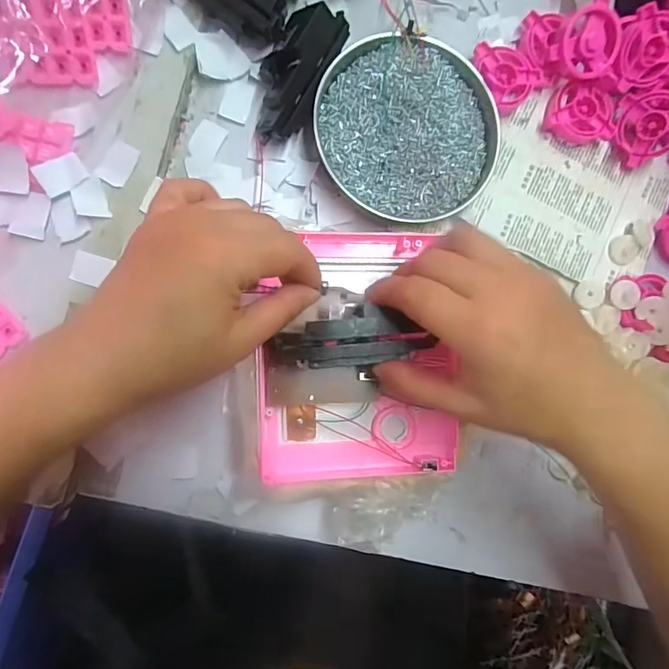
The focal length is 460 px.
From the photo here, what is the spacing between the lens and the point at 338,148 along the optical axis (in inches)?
13.21

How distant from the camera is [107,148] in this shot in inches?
12.36

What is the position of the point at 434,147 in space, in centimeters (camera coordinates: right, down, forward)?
(7.3, -13.7, 34.1)

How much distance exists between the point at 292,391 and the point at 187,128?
0.20 m

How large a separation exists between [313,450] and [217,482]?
0.08m

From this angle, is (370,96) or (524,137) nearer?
(370,96)

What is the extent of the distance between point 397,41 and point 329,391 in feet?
0.84

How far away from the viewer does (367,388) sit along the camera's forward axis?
1.001 feet

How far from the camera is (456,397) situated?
241 millimetres

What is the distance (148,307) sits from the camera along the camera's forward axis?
201mm

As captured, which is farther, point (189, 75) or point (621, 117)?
point (621, 117)

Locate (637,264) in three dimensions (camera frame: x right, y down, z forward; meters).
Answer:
(0.251, -0.057, 0.380)

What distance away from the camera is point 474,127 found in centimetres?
35.1

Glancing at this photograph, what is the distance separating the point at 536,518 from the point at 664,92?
1.142ft

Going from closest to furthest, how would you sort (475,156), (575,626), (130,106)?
1. (130,106)
2. (475,156)
3. (575,626)

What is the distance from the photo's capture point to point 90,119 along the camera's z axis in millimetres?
314

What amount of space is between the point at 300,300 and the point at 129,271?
0.09 metres

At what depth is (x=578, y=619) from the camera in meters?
0.64

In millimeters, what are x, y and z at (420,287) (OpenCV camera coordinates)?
(43, -23, 229)

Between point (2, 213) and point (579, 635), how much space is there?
2.667 ft

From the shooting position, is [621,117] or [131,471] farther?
[621,117]

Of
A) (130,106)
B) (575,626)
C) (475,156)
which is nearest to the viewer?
(130,106)

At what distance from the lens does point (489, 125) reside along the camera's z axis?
352 mm
